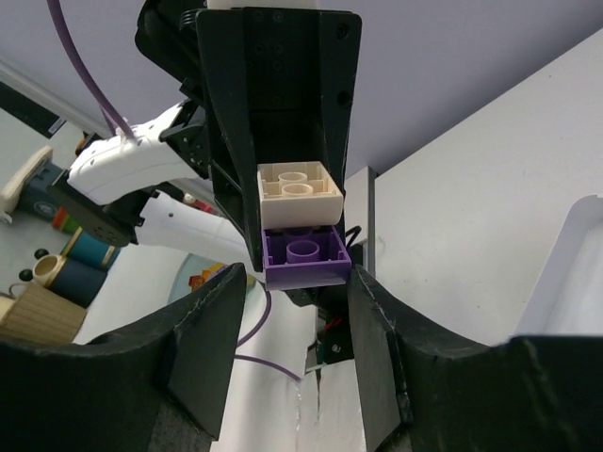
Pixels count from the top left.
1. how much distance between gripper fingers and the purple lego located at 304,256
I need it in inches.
0.5
